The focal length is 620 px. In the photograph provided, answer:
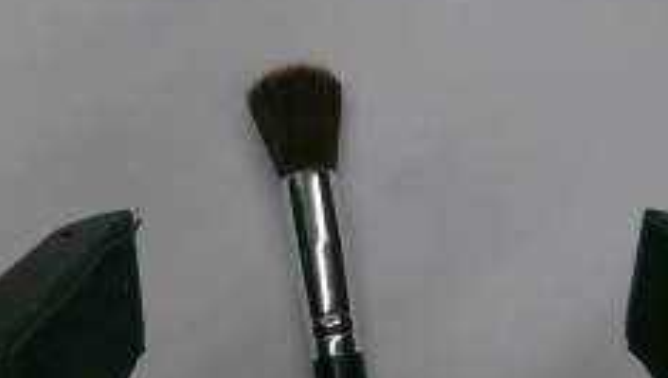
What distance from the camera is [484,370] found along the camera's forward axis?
147mm

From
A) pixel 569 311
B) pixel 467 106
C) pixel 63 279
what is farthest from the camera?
pixel 467 106

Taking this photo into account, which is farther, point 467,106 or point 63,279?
point 467,106

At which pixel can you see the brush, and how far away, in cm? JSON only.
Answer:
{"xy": [322, 294], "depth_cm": 14.6}

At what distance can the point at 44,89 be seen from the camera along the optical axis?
0.585 feet

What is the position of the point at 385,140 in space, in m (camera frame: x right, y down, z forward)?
(0.014, -0.013, 0.170)

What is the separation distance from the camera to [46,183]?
16.7 centimetres

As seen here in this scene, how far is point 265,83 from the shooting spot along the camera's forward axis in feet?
0.533

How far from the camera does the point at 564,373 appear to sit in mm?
147

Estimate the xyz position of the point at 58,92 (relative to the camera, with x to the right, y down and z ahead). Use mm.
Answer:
(-80, -28, 178)

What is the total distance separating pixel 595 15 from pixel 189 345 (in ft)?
0.484

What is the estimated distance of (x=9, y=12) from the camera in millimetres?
188

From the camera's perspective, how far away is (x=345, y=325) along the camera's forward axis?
0.144 metres

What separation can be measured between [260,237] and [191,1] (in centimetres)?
7.9

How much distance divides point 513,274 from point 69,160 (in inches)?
4.83

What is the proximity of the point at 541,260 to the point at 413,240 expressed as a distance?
33 mm

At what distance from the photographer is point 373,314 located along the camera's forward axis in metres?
0.153

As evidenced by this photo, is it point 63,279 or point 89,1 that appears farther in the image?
point 89,1
